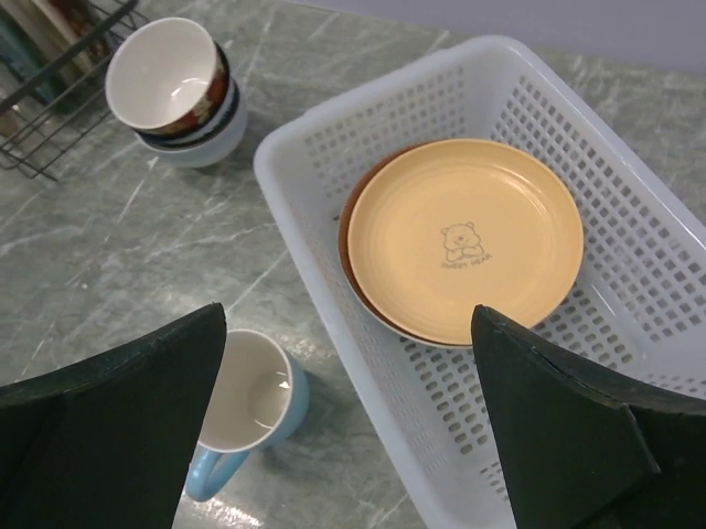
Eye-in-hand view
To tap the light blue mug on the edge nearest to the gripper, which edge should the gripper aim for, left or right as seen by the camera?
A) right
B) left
A) right
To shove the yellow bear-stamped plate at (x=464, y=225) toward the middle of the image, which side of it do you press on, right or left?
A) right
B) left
A) right
